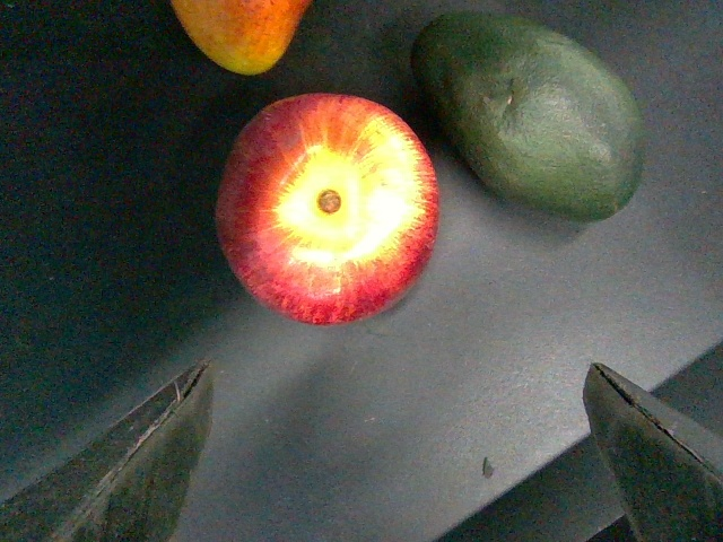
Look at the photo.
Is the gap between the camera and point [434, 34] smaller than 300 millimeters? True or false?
true
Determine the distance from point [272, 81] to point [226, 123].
The distance is about 2.8 centimeters.
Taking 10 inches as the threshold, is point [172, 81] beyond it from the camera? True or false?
false
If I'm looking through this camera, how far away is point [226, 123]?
Approximately 20.1 centimeters.
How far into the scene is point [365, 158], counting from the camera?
The depth is 13.2 centimeters.
